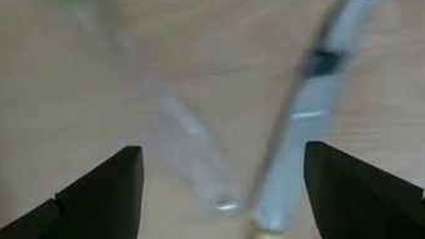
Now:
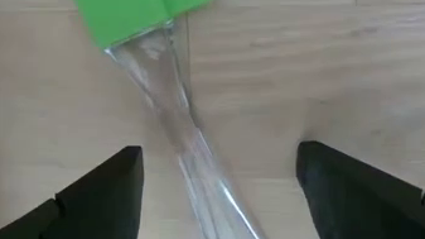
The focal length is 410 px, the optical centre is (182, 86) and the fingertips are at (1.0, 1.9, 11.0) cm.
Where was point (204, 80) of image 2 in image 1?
[129, 11]
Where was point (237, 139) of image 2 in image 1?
[161, 53]
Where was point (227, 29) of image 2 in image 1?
out of view
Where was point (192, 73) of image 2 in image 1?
[120, 7]
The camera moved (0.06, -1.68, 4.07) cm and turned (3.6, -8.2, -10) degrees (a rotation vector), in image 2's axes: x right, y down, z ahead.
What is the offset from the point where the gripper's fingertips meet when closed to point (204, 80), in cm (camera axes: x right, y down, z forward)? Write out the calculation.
Same point in image 1: (129, 11)
Lens distortion: small
Corrected for the turn = (129, 11) rotated by (-3.6, 8.2, 10) degrees = (199, 35)
Shift in y = 35 - 80 = -45 px
Pixels from centre = 35 - 86 = -51 px
Depth = (focal length · move down - pixels from centre · move ahead) / shift = (410 · (-1.68) - (-51) · 4.07) / (-45) = (-688.8 - (-207.57)) / (-45) = -481.23 / (-45) = 10.7 cm
Right of the camera = (x - centre x) · depth / focal length = (204 - 182) · 10.7 / 410 = 0.6 cm
Down from the camera = (y - centre y) · depth / focal length = (80 - 86) · 10.7 / 410 = -0.2 cm
From the fingertips = (right, down, depth) - fingertips = (0.6, -0.2, 10.7) - (1.0, 1.9, 11.0) = (-0.4, -2.1, -0.3) cm
Between the fingers? no
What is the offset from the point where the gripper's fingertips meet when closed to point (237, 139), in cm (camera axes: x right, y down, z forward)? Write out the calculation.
Same point in image 1: (161, 53)
Lens distortion: small
Corrected for the turn = (161, 53) rotated by (-3.6, 8.2, 10) degrees = (223, 81)
Shift in y = 81 - 139 = -58 px
Pixels from centre = 81 - 86 = -5 px
Depth = (focal length · move down - pixels from centre · move ahead) / shift = (410 · (-1.68) - (-5) · 4.07) / (-58) = (-688.8 - (-20.35)) / (-58) = -668.45 / (-58) = 11.5 cm
Right of the camera = (x - centre x) · depth / focal length = (237 - 182) · 11.5 / 410 = 1.5 cm
Down from the camera = (y - centre y) · depth / focal length = (139 - 86) · 11.5 / 410 = 1.5 cm
From the fingertips = (right, down, depth) - fingertips = (1.5, 1.5, 11.5) - (1.0, 1.9, 11.0) = (0.5, -0.4, 0.5) cm
Between the fingers? maybe
